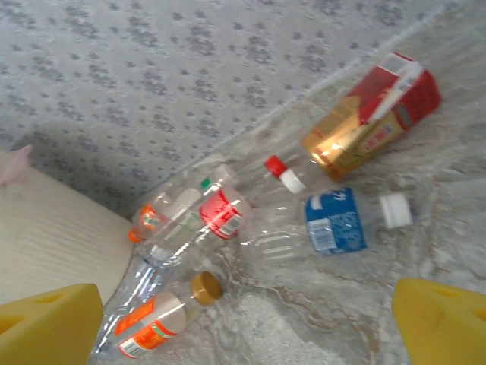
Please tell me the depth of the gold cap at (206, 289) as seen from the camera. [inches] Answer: 14.2 inches.
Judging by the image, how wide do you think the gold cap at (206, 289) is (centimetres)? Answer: 3.6 centimetres.
